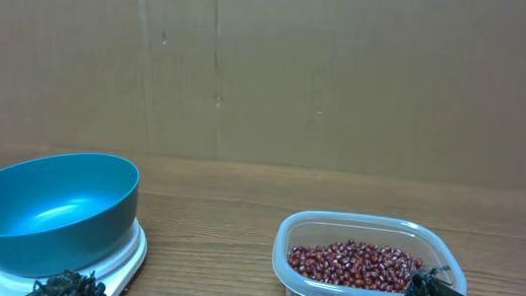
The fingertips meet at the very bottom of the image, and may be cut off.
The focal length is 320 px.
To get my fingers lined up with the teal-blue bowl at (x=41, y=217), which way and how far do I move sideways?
left: 0.246 m
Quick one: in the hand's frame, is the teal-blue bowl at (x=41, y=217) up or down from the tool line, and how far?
down: 0.126 m
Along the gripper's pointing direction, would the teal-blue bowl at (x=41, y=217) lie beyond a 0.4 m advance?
no
